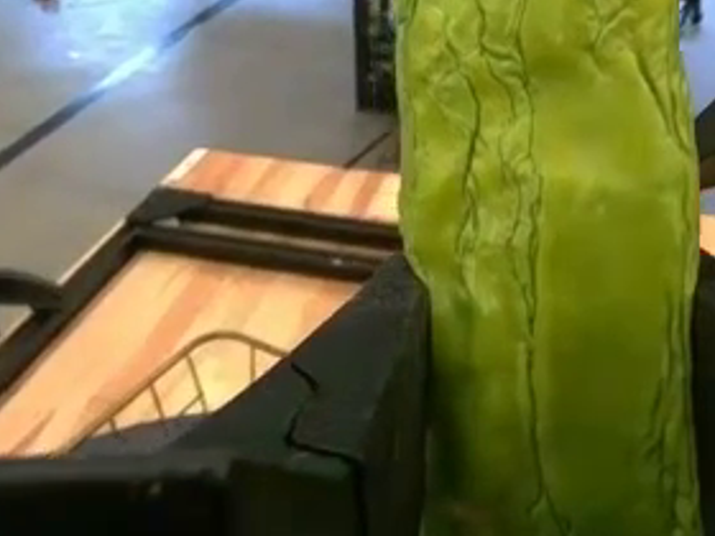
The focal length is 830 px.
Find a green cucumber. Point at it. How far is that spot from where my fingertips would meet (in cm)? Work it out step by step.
Where the fingertips would meet: at (539, 296), depth ≈ 11.0 cm
Green cucumber: at (550, 195), depth ≈ 9.2 cm
Forward = object depth - fingertip depth = 9.2 - 11.0 = -1.8 cm
Right of the fingertips ≈ 0.0 cm
Down from the fingertips ≈ -1.4 cm
Distance = √(forward² + right² + down²) = √((-1.8)² + 0.0² + (-1.4)²) = 2.3 cm
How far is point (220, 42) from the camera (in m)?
3.467
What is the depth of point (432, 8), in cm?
9.6
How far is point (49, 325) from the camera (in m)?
0.660
